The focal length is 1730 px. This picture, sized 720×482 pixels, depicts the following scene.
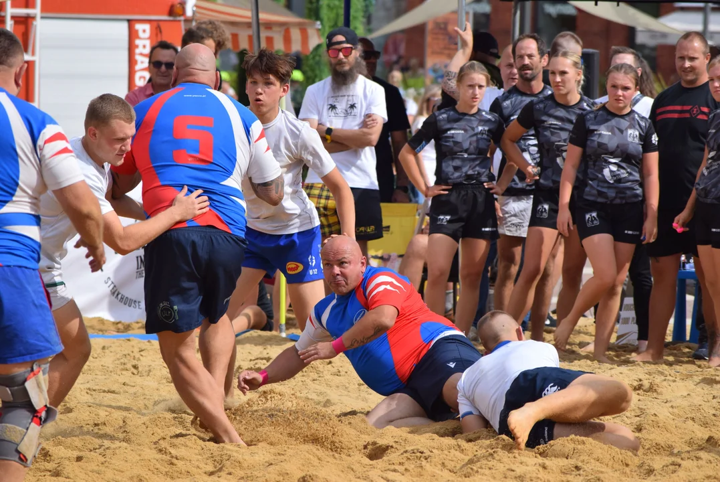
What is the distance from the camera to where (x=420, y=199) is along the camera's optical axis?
67.7 ft

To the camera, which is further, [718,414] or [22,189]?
[718,414]

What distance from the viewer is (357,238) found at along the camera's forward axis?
1432 centimetres

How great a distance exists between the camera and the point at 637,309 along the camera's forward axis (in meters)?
14.5

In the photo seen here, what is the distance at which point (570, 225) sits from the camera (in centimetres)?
1284

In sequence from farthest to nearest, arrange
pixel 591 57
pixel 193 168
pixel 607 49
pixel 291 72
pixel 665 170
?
pixel 607 49, pixel 591 57, pixel 665 170, pixel 291 72, pixel 193 168

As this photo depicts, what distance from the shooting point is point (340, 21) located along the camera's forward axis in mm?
47812

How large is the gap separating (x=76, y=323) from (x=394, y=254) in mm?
8321

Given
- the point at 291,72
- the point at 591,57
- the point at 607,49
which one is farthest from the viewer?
the point at 607,49

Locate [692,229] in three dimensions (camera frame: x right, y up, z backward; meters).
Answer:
(2.51, 0.08, -13.05)

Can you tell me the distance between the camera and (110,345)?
13.8m

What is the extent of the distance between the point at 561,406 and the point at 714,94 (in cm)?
518

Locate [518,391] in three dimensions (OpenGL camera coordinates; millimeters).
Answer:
(720, -685, -7848)

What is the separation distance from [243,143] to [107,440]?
162cm

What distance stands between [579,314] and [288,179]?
311 cm

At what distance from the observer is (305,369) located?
1226 cm

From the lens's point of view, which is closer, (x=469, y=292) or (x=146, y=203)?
(x=146, y=203)

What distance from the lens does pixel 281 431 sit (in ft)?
27.9

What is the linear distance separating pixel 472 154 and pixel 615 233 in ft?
4.80

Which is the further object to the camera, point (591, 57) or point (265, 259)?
point (591, 57)

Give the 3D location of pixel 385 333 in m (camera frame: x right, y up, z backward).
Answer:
(0.14, -0.49, -9.21)

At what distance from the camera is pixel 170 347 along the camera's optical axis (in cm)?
788

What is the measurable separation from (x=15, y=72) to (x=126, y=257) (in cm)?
967
